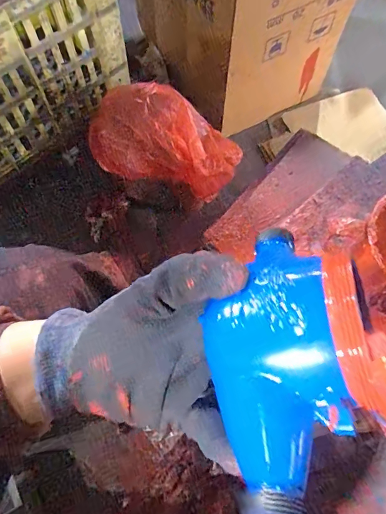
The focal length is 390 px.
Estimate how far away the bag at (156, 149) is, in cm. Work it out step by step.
Edge pixels: (96, 110), (237, 167)
Physical span: about 25.8 cm
Apparent span = sqrt((237 - 96)^2 + (167 - 110)^2) = 152 px
Distance = focal length * physical span / apparent span = 390 * 25.8 / 152 = 66.2 cm
